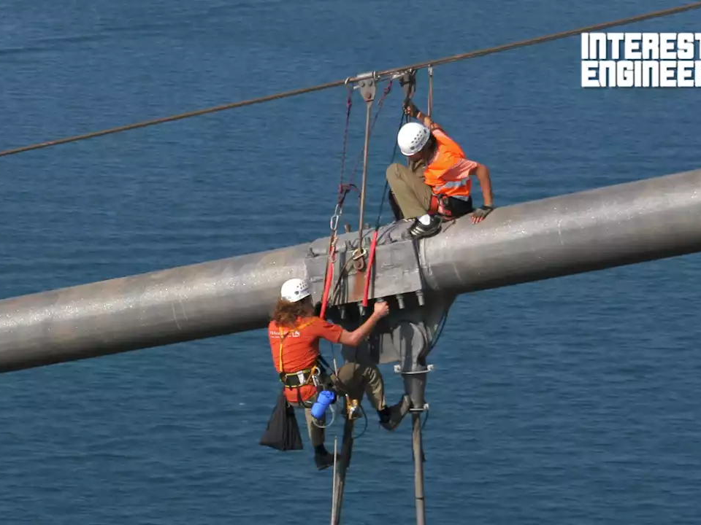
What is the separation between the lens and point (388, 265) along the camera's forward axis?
17.2 meters

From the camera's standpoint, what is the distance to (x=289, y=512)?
7667 centimetres

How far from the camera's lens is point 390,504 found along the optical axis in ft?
251

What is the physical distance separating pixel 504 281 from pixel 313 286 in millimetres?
2317

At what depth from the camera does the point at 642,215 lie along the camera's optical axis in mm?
15420

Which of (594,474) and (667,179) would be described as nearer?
(667,179)

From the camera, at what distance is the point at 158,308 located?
1738 cm

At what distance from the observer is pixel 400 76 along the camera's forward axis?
59.5 ft

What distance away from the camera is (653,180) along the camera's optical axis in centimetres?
1532

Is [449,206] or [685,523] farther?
[685,523]

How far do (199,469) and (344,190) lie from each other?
61138mm

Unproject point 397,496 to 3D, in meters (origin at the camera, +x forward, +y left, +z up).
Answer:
(77.08, -2.44, -12.18)

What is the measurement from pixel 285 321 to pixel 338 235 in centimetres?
132

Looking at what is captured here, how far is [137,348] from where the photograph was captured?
17873mm

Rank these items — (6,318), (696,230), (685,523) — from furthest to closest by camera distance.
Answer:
(685,523), (6,318), (696,230)

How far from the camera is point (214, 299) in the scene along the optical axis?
17177mm

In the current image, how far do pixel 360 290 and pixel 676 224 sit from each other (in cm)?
396

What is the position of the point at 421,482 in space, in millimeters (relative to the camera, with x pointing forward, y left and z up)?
(17584, -842, -2605)

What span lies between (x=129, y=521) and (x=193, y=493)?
142 inches

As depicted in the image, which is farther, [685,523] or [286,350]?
[685,523]

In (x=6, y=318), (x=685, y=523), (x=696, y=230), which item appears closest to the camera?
(x=696, y=230)

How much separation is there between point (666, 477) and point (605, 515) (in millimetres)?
4704

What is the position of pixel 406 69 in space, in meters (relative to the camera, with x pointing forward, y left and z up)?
(17.76, -0.67, 2.31)
